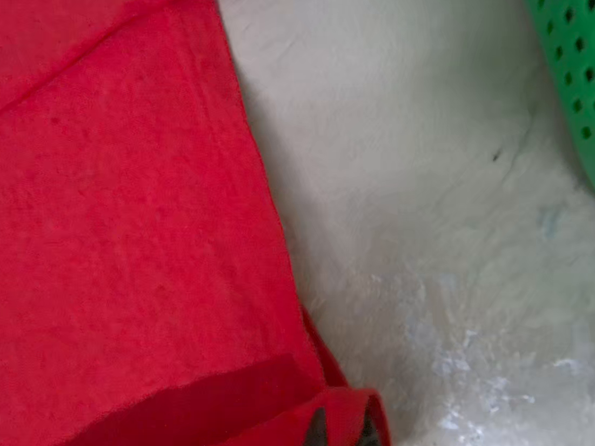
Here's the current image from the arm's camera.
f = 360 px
1. Depth-wise, the spot at pixel (532, 391) or the spot at pixel (13, 251): which comes first?
the spot at pixel (532, 391)
2. The spot at pixel (435, 210) is how far from the camera? In cm, please.
approx. 11.9 cm
3. Along the viewing direction, how far away is the spot at pixel (387, 372)? In cm, please.
approx. 11.9 cm
4. I'm wondering how far the spot at pixel (435, 210) is from the spot at pixel (13, 251). In cm, please.
approx. 15.5 cm
